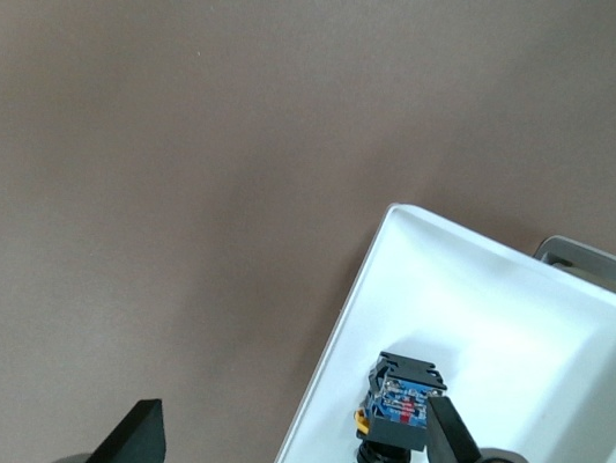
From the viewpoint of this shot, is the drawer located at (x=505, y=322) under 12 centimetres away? nope
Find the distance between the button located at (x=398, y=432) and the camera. 22.3 centimetres
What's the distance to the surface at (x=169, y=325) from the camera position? 34.0 centimetres
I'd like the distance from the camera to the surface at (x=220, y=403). 35.1 centimetres
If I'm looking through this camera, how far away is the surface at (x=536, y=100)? 29.4 centimetres
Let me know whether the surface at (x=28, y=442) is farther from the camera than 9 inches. yep
